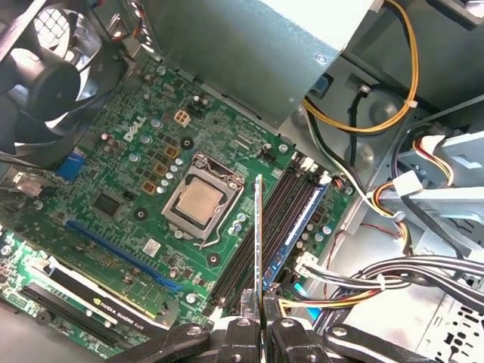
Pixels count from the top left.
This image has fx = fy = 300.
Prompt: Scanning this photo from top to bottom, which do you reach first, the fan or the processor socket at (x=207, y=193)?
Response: the fan

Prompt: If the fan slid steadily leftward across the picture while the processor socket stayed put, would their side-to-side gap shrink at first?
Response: no

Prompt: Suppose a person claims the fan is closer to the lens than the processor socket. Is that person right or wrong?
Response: right

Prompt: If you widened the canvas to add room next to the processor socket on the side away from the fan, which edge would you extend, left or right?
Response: right

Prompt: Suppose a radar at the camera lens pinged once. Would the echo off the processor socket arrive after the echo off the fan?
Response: yes

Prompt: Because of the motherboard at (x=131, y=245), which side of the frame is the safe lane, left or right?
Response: right

